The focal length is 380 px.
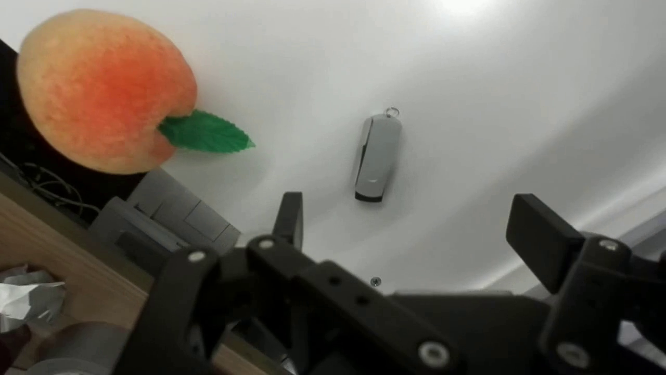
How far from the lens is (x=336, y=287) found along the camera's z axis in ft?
0.288

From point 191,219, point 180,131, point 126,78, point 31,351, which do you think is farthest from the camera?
point 191,219

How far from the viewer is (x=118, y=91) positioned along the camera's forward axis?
6.13 inches

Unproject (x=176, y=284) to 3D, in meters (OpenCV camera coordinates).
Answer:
(-0.039, 0.024, 0.095)

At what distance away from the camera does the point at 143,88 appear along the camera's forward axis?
16.1 centimetres

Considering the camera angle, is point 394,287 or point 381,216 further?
point 394,287

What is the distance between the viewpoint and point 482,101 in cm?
22.1

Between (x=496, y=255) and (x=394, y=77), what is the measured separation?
0.142 metres

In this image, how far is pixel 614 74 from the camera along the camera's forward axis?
214 mm

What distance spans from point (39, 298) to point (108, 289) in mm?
56

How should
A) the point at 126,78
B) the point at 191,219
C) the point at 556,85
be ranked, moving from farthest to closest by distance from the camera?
the point at 191,219, the point at 556,85, the point at 126,78

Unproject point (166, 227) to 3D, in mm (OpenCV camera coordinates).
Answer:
(-409, 93, 933)

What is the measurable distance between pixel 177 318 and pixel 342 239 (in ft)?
0.595

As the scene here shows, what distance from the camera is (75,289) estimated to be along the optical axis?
382mm

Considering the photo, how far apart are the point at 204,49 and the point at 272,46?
0.038m

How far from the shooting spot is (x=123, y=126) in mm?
161

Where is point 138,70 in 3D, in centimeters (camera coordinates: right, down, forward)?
(-8.2, -5.0, 15.9)

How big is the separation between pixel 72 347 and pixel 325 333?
15.26 inches

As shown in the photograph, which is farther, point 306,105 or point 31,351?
point 31,351

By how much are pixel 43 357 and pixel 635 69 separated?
0.537 m

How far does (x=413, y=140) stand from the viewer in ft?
0.757

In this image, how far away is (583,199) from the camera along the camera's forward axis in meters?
0.245

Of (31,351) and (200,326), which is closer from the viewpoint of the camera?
(200,326)
